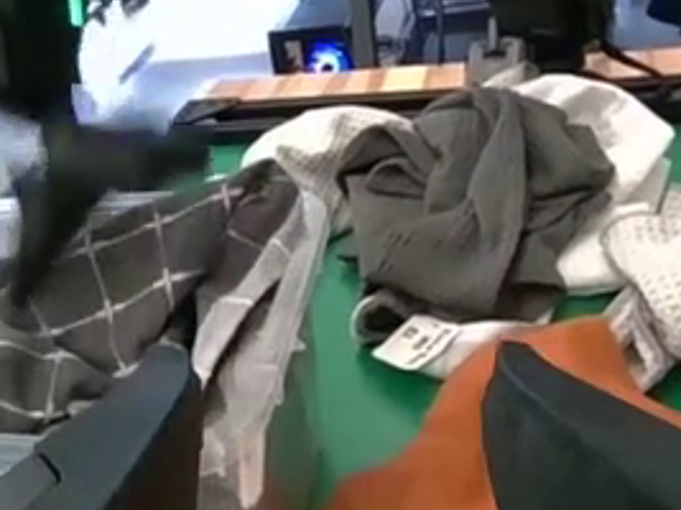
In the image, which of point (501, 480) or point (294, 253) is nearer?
point (501, 480)

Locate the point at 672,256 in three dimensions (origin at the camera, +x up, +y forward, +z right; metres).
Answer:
(0.000, 0.494, 0.189)

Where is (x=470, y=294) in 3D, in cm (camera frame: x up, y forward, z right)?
(-2.4, 51.9, 7.9)

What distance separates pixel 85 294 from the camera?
1.242ft

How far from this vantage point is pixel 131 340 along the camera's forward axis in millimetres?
374

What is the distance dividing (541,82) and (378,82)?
280mm

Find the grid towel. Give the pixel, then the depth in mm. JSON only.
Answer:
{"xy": [80, 291], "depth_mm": 379}

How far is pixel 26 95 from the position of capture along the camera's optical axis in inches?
12.42

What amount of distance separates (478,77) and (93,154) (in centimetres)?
62.3

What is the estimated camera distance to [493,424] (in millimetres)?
103

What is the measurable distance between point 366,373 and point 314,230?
175 mm

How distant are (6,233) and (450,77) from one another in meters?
0.605

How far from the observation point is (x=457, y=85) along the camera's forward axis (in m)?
0.881

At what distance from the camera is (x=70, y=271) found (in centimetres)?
38.2

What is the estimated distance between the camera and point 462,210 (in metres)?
0.550

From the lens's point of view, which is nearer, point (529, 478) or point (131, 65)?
point (529, 478)

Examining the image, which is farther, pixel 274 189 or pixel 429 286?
pixel 429 286

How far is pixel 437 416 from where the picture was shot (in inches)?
18.06
